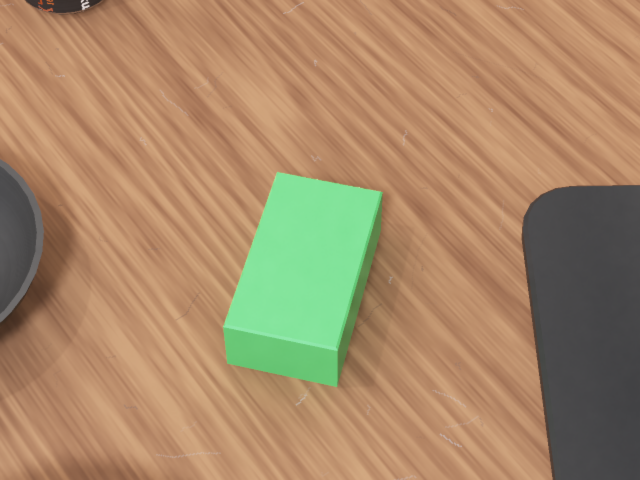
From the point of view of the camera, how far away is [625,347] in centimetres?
57.4

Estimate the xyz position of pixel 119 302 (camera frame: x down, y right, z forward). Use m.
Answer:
(0.028, -0.089, 0.601)

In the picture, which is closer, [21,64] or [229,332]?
[229,332]

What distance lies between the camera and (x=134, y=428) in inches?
22.19

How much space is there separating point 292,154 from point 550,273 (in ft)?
0.457

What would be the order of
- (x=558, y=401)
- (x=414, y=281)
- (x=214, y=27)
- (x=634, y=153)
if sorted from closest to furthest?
(x=558, y=401)
(x=414, y=281)
(x=634, y=153)
(x=214, y=27)

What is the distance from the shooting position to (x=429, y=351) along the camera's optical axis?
585 mm

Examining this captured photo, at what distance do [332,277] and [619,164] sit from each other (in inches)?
6.55

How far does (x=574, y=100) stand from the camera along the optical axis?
2.208ft

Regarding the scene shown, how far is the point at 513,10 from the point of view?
0.711 meters

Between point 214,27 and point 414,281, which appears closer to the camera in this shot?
point 414,281

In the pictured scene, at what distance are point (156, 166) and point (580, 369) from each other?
0.223 metres

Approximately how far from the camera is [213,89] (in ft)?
2.226

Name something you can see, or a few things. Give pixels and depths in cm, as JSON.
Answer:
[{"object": "block", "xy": [304, 279], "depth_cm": 57.1}]

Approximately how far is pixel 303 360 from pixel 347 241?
0.185ft

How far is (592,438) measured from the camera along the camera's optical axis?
54.9cm

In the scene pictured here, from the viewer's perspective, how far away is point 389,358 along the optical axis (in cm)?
58.3

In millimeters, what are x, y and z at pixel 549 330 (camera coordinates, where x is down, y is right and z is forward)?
(39, 98, 580)
